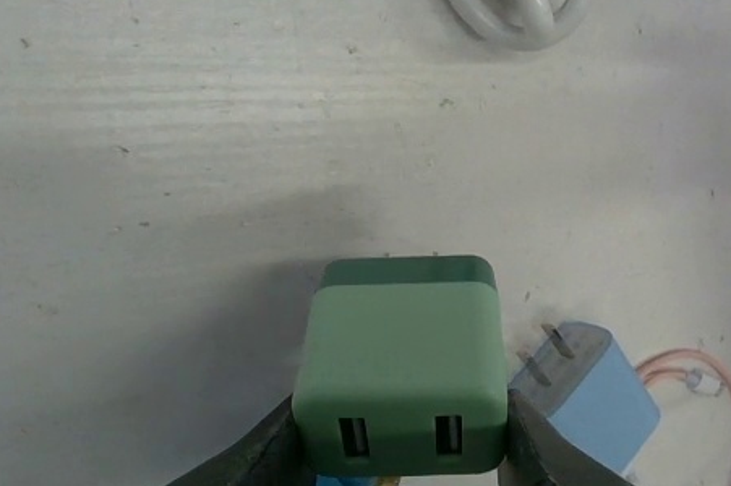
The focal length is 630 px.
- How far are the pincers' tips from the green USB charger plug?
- 2.9cm
